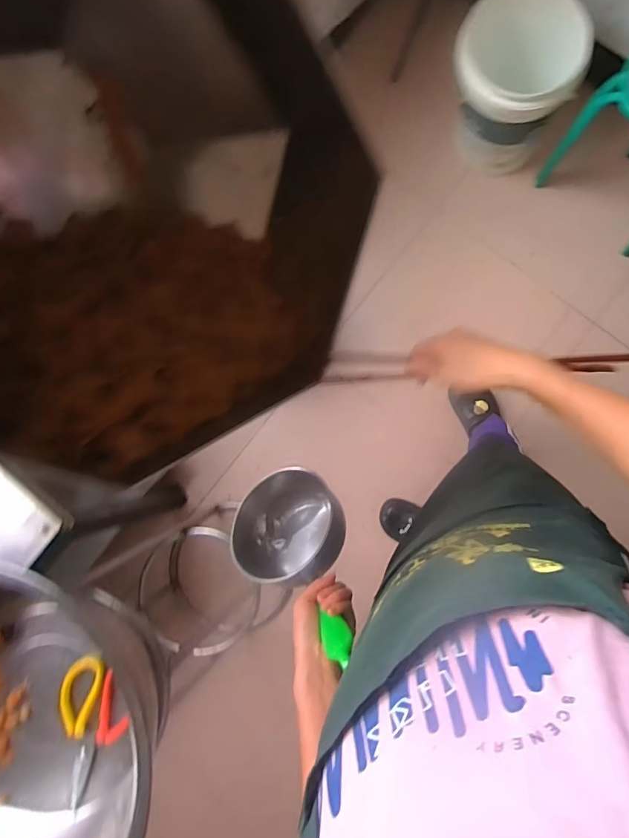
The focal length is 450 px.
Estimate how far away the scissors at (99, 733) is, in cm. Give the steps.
Edges: (68, 668), (83, 800)
Actual span parallel to the image plane ~ 19.1 cm
Span in pixels = sqrt((83 - 68)**2 + (800 - 668)**2) = 133 px
Distance from the camera = focal length * actual span / span in pixels = 450 * 19.1 / 133 = 64.6 cm
